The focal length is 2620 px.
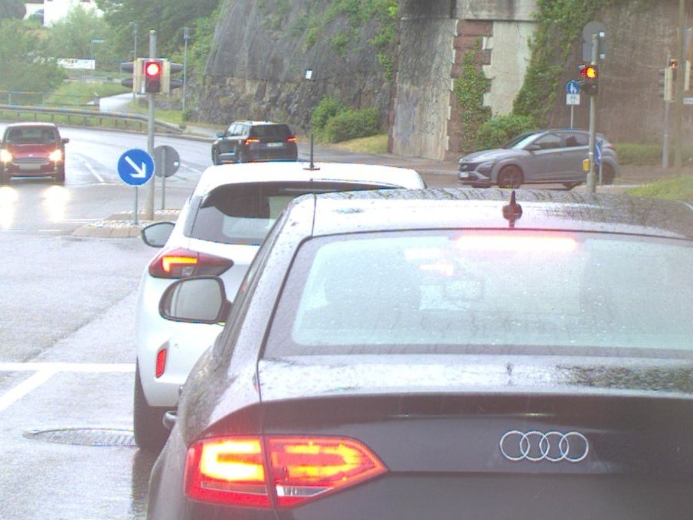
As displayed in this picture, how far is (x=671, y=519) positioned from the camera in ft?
18.2

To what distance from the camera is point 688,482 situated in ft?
18.4

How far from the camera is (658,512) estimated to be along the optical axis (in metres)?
5.52

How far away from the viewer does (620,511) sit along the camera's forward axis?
18.2 feet

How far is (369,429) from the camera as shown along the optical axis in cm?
560
